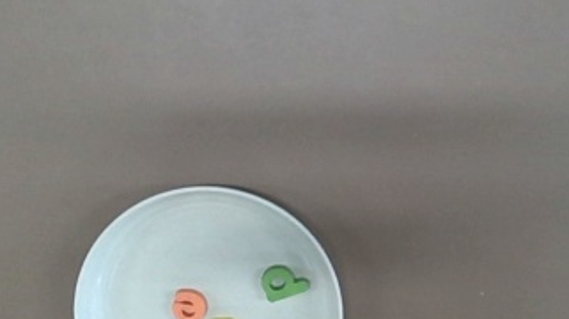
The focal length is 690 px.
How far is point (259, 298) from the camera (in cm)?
52.1
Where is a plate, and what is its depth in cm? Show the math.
Location: (206, 293)
Edges: (75, 313), (341, 313)
Apparent size = 341 - 75 = 266 px
Actual size ≈ 19.7 cm
Distance from the camera = focal length × actual size / apparent size = 690 × 19.7 / 266 = 51.1 cm
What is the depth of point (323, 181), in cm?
50.9
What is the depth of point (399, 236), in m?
0.513
